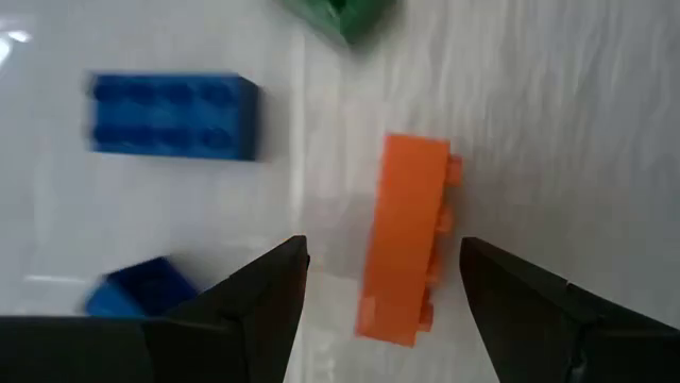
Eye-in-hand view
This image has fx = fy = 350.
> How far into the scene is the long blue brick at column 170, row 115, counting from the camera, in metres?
0.132 m
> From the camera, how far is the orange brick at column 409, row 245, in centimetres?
10.1 cm
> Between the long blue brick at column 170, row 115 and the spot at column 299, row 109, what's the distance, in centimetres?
5.0 cm
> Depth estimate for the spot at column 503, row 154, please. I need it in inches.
5.1 in
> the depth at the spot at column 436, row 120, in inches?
5.3 in
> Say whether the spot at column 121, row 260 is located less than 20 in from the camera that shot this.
Yes
